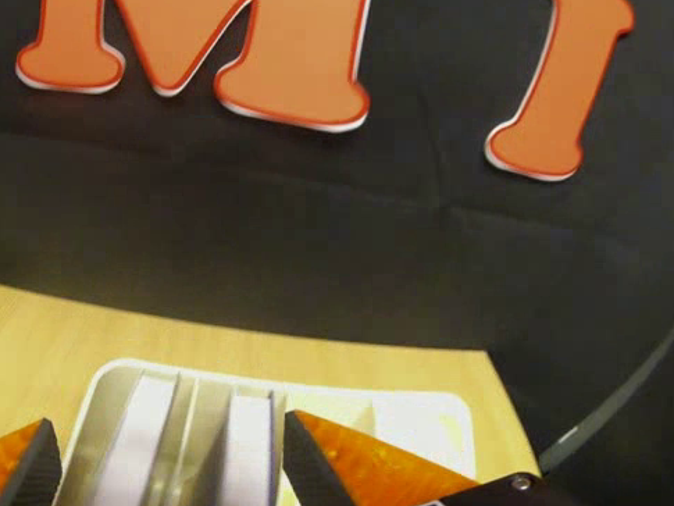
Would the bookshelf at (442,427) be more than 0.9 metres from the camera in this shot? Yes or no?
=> no
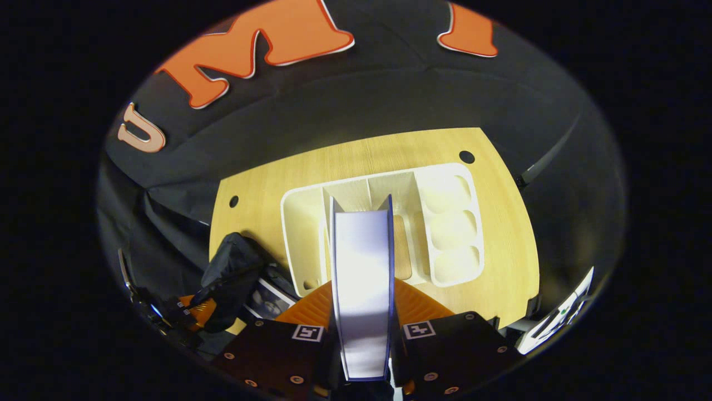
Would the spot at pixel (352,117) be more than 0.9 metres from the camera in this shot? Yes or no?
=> no
